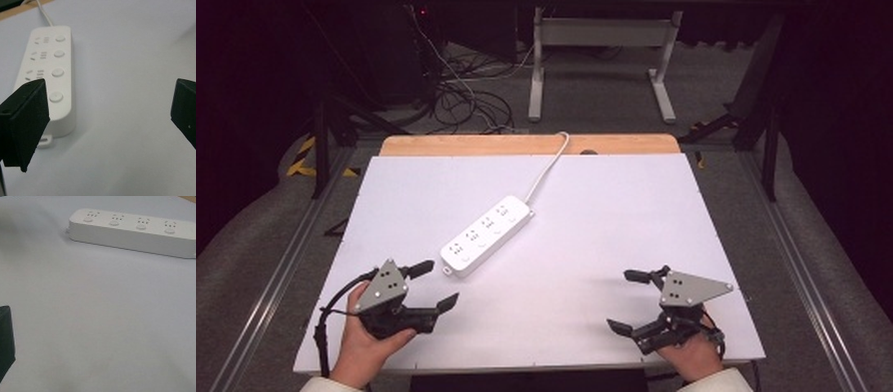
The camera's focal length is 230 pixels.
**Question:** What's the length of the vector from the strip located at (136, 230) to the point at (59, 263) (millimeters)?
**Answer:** approximately 122 mm

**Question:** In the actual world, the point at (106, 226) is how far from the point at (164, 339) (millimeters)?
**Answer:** approximately 198 mm

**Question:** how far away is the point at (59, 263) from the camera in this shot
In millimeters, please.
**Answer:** approximately 311 mm

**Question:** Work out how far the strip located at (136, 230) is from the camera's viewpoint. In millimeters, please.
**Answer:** approximately 334 mm

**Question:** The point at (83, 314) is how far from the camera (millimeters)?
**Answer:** approximately 236 mm

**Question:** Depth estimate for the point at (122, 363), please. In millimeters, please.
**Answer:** approximately 193 mm

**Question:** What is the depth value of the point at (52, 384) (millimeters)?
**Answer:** approximately 174 mm

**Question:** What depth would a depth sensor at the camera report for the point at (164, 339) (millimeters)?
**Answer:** approximately 216 mm

